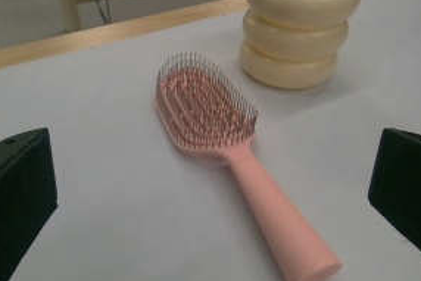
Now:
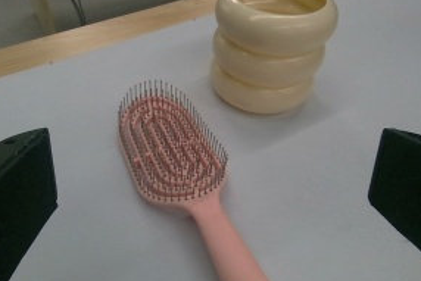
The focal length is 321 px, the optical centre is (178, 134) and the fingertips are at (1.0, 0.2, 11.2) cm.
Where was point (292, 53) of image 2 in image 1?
[317, 27]
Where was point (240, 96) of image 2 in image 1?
[269, 71]
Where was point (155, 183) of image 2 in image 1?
[190, 136]
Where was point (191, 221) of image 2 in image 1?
[224, 169]
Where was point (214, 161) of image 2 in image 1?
[244, 119]
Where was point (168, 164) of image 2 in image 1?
[202, 121]
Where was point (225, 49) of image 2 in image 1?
[255, 27]
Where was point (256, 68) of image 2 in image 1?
[284, 41]
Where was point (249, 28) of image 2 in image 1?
[278, 3]
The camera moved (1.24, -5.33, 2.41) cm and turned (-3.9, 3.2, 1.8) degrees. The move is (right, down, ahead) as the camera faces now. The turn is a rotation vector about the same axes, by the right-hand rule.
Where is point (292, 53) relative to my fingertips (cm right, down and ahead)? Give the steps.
In image 1: (317, 27)
Lens distortion: small
Without the rotation = (317, 27) rotated by (3.9, -3.2, -1.8) degrees = (296, 1)
Parallax in y = 1 − 53 = -52 px
Pixels from centre = 1 − 134 = -133 px
Depth = (focal length × move down − pixels from centre × move ahead) / parallax = (321 × (-5.33) − (-133) × 2.41) / (-52) = (-1710.93 − (-320.53)) / (-52) = -1390.4 / (-52) = 26.7 cm
Right of the camera = (x − centre x) × depth / focal length = (292 − 178) × 26.7 / 321 = 9.5 cm
Down from the camera = (y − centre y) × depth / focal length = (53 − 134) × 26.7 / 321 = -6.7 cm
Offset = (right, down, depth) − fingertips = (9.5, -6.7, 26.7) − (1.0, 0.2, 11.2) = (8.5, -6.9, 15.5) cm
Is that point where the fingertips would close? no
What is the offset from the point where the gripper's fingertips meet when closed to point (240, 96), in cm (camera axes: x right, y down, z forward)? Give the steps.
In image 1: (269, 71)
Lens distortion: small
Without the rotation = (269, 71) rotated by (3.9, -3.2, -1.8) degrees = (249, 46)
Parallax in y = 46 − 96 = -50 px
Pixels from centre = 46 − 134 = -88 px
Depth = (focal length × move down − pixels from centre × move ahead) / parallax = (321 × (-5.33) − (-88) × 2.41) / (-50) = (-1710.93 − (-212.08)) / (-50) = -1498.85 / (-50) = 30.0 cm
Right of the camera = (x − centre x) × depth / focal length = (240 − 178) × 30.0 / 321 = 5.8 cm
Down from the camera = (y − centre y) × depth / focal length = (96 − 134) × 30.0 / 321 = -3.6 cm
Offset = (right, down, depth) − fingertips = (5.8, -3.6, 30.0) − (1.0, 0.2, 11.2) = (4.8, -3.8, 18.8) cm
Is that point where the fingertips would close? no
